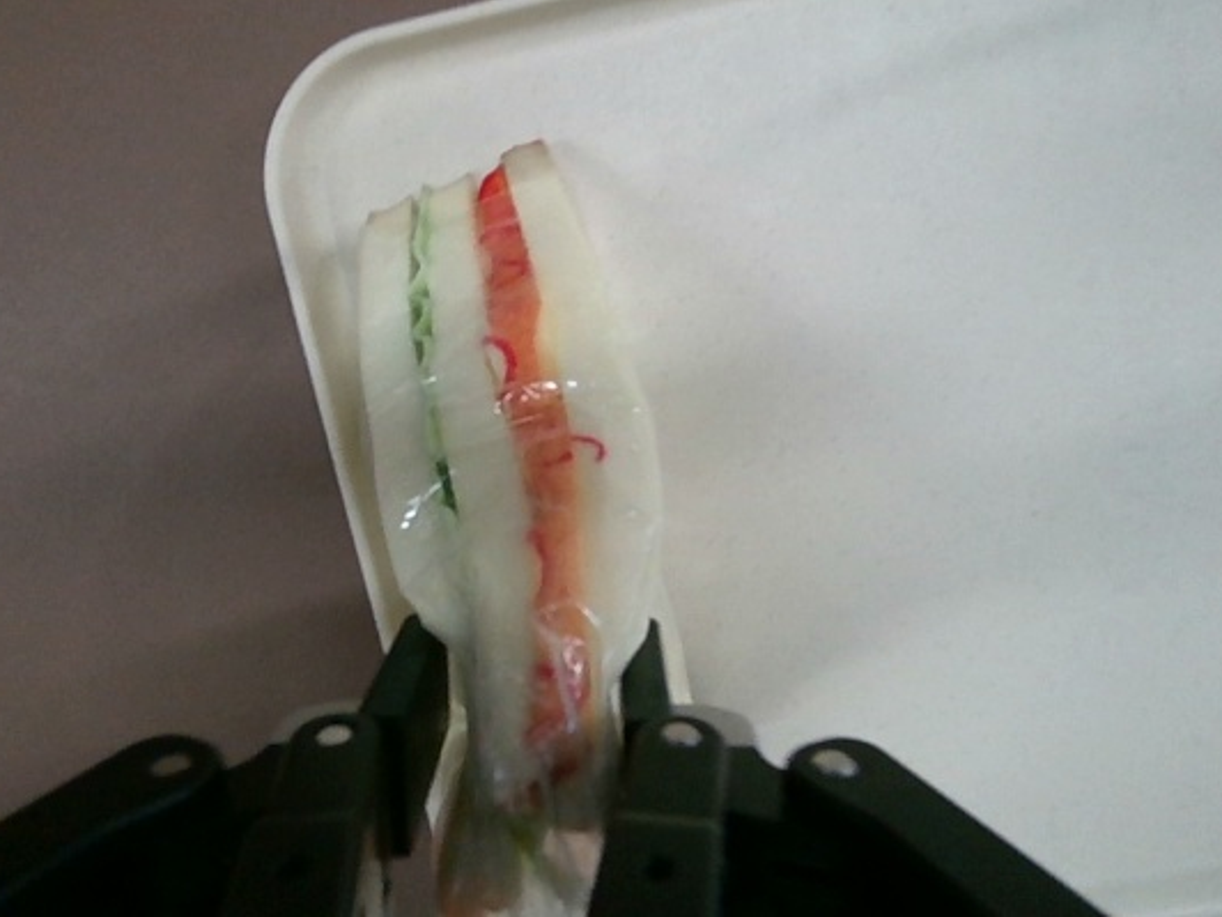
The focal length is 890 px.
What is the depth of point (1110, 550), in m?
0.218
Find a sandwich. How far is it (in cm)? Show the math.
Location: (511, 479)
Edges: (389, 553), (659, 514)
Apparent span = √((659 - 389)² + (553 - 514)²) = 273 px
Actual span ≈ 4.4 cm
Depth = focal length × actual span / apparent span = 890 × 4.4 / 273 = 14.3 cm
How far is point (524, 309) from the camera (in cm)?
14.4
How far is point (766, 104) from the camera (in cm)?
20.7
